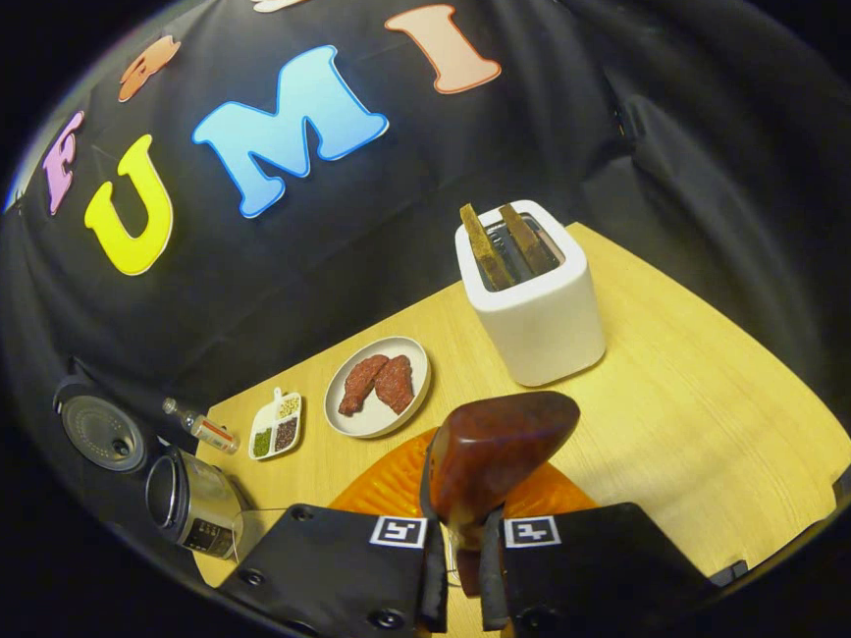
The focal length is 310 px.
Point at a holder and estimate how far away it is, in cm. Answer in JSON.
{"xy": [534, 303], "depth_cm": 26.6}
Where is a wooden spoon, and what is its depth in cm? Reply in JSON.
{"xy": [499, 451], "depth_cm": 6.6}
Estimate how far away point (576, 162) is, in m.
0.666
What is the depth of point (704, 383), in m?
0.254
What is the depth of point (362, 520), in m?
0.061
